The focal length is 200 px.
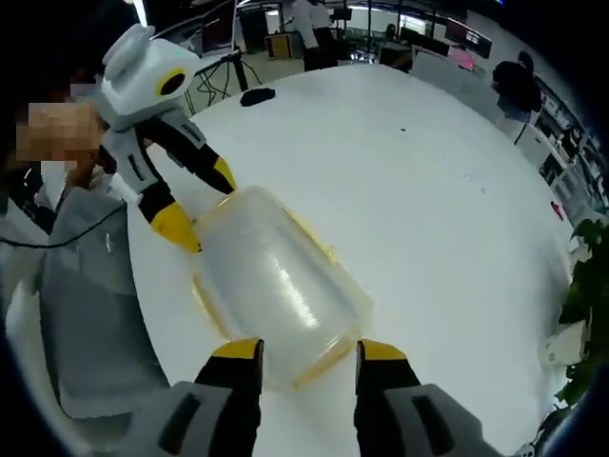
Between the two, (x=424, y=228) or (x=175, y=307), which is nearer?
(x=175, y=307)

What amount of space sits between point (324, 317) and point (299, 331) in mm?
32

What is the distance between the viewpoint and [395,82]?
512 millimetres

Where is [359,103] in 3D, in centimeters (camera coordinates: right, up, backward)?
(13.7, 35.6, -40.9)

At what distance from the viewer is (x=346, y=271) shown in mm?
228

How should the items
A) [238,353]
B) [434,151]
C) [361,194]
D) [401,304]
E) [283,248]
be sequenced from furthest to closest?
1. [434,151]
2. [361,194]
3. [283,248]
4. [401,304]
5. [238,353]

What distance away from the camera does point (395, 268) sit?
0.736 feet

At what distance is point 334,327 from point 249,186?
23.5 cm

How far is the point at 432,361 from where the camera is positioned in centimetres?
16.9

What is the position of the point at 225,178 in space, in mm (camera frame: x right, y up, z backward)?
(-85, 68, -193)

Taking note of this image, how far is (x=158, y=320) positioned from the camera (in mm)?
210

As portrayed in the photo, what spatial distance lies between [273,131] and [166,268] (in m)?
0.321

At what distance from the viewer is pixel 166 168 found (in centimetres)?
35.0

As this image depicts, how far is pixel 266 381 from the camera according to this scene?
177 mm

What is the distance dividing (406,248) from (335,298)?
112 millimetres

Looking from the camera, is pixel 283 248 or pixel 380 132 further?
pixel 380 132

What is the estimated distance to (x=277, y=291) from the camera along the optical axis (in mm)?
220

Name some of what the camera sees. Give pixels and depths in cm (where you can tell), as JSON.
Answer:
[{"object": "container", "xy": [271, 281], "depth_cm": 22.6}, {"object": "latch", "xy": [319, 243], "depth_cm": 24.6}, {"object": "grey sleeve", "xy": [86, 305]}]
